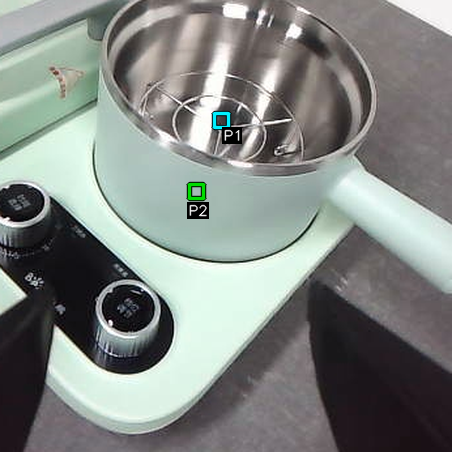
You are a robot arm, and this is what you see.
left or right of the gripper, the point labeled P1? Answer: Right
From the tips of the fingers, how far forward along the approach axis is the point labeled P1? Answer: Approximately 26.6 cm
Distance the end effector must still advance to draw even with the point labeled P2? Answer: Approximately 16.9 cm
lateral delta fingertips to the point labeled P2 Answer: Right: 0.8 cm
